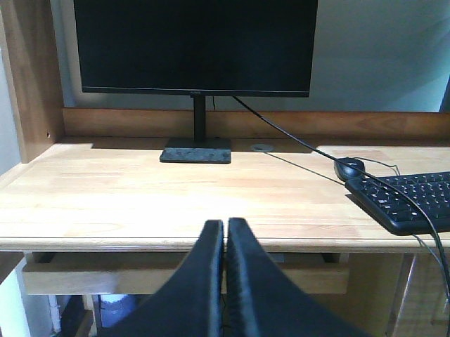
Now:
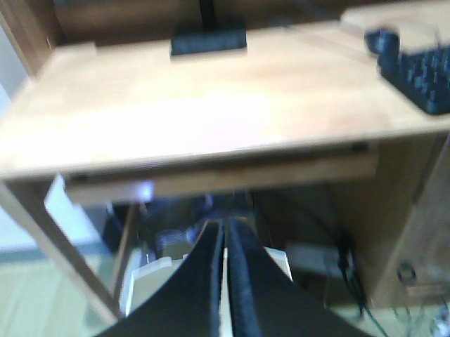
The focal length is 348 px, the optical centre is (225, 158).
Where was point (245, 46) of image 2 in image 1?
[228, 162]
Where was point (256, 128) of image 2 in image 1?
hidden
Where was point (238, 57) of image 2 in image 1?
[222, 170]
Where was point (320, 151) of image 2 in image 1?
[292, 260]
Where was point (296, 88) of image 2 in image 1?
[272, 199]
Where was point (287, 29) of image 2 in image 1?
[268, 153]
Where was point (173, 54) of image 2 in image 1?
[162, 161]
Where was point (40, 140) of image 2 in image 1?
[15, 215]
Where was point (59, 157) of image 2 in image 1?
[30, 232]
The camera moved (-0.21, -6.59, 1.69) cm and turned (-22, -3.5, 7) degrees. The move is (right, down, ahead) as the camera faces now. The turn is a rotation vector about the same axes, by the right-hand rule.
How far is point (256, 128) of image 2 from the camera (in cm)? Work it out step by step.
Same point in image 1: hidden, so can't triangulate
Depth ~ 56.3 cm
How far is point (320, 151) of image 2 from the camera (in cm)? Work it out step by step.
Same point in image 1: (292, 260)
Lens distortion: small
With the camera's turn undone = (292, 260) rotated by (22, 3.5, -7) degrees = (316, 114)
Disparity in y = 114 - 151 = -37 px
Pixels from centre = 114 - 158 = -44 px
Depth = (focal length * move down - pixels from centre * move ahead) / disparity = (348 * (-6.59) - (-44) * 1.69) / (-37) = (-2293.32 - (-74.36)) / (-37) = -2218.96 / (-37) = 60.0 cm
